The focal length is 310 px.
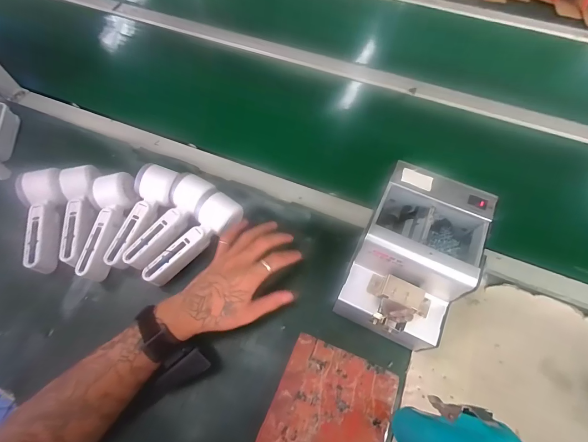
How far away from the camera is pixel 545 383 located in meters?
0.405

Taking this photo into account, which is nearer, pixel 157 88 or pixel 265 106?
pixel 157 88

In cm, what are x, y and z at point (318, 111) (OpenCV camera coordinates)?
(10.0, -45.2, 130.1)

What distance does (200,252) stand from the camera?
48.3 cm

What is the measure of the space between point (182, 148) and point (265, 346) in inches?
14.94

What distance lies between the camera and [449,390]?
0.400 m

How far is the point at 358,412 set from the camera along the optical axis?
14.09 inches

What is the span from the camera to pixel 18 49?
2.136 ft

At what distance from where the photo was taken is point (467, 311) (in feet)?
1.473

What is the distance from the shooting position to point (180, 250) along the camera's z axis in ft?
1.464

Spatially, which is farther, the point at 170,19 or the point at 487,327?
the point at 170,19

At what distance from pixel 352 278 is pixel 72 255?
0.384m

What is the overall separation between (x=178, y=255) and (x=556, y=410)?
0.528 metres

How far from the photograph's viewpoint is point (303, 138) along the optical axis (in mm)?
1310

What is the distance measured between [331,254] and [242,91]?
2.740 ft

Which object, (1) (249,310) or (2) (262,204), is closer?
(1) (249,310)

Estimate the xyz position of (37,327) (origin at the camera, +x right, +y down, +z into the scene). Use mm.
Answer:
(-357, 148, 437)

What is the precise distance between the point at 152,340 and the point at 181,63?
0.791m

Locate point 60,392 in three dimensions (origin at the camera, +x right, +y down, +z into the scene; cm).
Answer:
(-25.3, 18.6, 34.0)

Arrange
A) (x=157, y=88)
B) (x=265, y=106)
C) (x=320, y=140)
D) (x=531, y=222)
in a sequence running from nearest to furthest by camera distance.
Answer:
(x=531, y=222) → (x=157, y=88) → (x=265, y=106) → (x=320, y=140)

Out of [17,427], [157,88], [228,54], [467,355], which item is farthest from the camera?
[228,54]

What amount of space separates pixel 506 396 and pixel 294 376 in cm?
27.3

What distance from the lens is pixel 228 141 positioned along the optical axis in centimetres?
110.7
